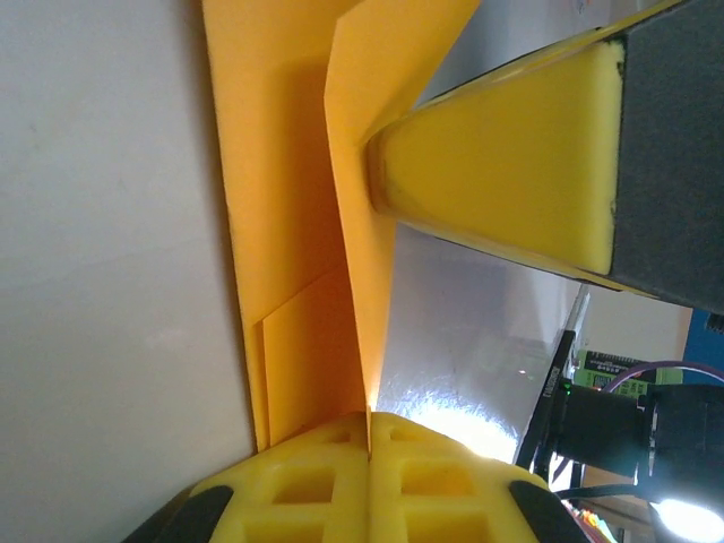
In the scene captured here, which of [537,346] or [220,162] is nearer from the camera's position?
[220,162]

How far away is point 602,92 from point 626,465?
35.8 centimetres

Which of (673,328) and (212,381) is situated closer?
(212,381)

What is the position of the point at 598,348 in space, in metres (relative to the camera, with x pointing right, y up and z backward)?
(0.352, -0.116, -0.658)

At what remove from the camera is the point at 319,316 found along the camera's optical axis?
87 mm

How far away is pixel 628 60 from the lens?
6.4cm

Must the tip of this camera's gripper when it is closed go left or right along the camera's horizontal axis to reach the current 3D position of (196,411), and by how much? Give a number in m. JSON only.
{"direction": "left", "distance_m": 0.027}

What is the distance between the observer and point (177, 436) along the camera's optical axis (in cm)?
6.5

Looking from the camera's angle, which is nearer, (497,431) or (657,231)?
(657,231)

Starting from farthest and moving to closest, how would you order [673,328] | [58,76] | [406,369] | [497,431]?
1. [673,328]
2. [497,431]
3. [406,369]
4. [58,76]

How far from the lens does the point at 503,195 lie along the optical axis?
71 millimetres

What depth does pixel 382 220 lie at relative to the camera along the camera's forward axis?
9.2 centimetres

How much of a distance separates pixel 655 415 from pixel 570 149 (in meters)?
0.348

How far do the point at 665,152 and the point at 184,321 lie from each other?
0.255 ft

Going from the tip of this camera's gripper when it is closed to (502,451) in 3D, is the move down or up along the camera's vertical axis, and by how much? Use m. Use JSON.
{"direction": "down", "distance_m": 0.075}

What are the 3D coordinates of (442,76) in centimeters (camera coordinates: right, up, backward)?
(2.3, 5.5, -12.5)

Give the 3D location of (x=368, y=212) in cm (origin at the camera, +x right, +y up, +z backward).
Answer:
(0.1, 1.1, -8.6)

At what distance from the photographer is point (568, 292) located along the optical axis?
433 mm

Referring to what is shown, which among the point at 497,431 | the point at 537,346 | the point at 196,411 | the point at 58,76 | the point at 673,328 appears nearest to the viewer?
the point at 58,76

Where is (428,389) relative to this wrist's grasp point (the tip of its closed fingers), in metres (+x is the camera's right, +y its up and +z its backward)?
(0.020, -0.004, -0.054)

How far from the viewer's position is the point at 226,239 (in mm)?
68

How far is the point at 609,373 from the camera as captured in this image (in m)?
0.522

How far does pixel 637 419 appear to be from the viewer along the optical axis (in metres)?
0.339

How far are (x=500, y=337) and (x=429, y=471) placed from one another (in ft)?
0.531

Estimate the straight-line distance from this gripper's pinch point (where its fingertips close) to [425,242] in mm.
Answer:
59

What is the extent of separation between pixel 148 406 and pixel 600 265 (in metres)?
0.070
